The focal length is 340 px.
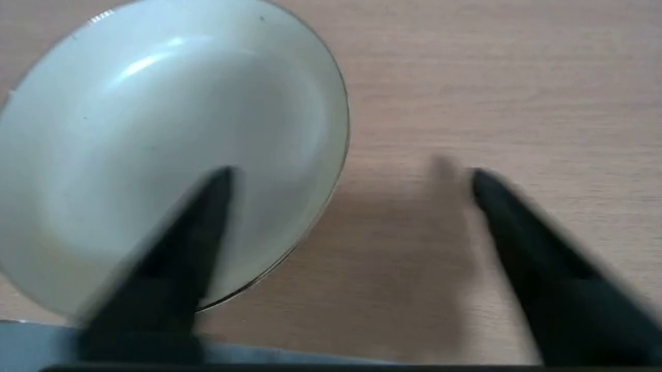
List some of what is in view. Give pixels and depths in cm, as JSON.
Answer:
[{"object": "dish", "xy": [155, 155], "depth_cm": 15.9}]

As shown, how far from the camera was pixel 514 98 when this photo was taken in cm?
15.2

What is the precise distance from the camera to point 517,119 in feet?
0.487

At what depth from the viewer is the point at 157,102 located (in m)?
0.165

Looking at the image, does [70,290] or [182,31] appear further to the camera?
[182,31]

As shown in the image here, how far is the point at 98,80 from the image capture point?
0.161m

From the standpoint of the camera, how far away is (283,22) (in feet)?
0.493

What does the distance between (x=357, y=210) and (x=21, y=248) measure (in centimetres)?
12.9

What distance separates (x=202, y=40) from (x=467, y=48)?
12.9 centimetres

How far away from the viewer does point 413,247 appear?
0.137 m

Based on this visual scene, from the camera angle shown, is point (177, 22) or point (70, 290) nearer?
point (70, 290)

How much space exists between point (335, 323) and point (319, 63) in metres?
0.107

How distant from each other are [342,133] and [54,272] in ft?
0.394

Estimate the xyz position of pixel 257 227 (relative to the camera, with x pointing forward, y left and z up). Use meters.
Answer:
(0.144, 0.030, -0.018)

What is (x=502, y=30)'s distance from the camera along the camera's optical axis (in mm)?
163

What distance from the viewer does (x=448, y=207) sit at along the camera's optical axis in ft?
0.460

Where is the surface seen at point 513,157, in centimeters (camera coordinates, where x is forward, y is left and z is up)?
(14.4, -7.9, 1.2)

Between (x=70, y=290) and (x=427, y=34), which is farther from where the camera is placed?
(x=427, y=34)
